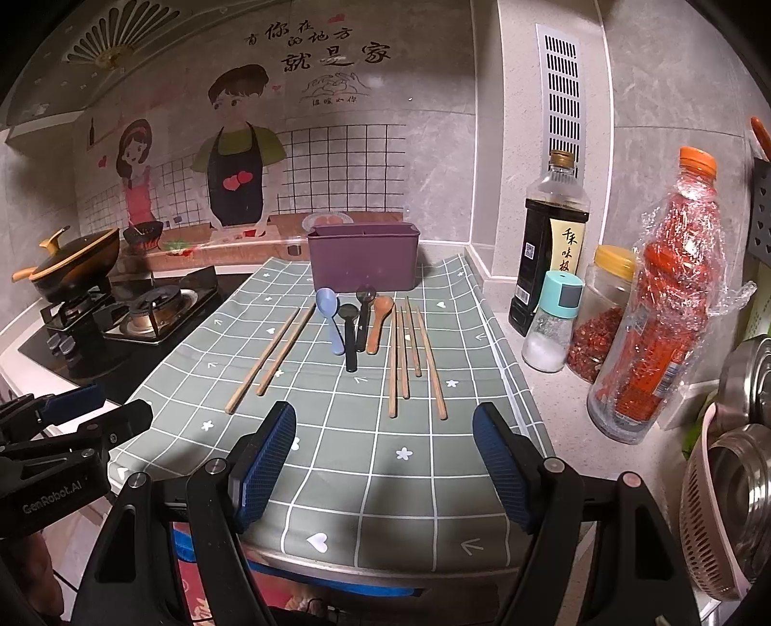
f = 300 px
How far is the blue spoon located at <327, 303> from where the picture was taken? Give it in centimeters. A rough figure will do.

45 cm.

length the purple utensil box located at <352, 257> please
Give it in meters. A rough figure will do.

Somewhere around 0.18 m.

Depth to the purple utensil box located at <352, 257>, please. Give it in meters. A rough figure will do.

0.48 m, roughly.

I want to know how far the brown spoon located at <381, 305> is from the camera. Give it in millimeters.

452 mm from the camera.

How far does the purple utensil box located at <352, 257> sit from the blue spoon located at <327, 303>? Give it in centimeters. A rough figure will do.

Approximately 9 cm.

